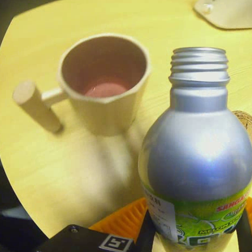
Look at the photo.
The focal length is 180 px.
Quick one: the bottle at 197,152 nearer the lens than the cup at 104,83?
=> yes
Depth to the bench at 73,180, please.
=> 21 centimetres
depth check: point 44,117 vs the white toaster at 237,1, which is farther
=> the white toaster at 237,1
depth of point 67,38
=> 31 centimetres
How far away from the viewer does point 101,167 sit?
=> 21 centimetres
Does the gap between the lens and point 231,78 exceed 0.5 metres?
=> no
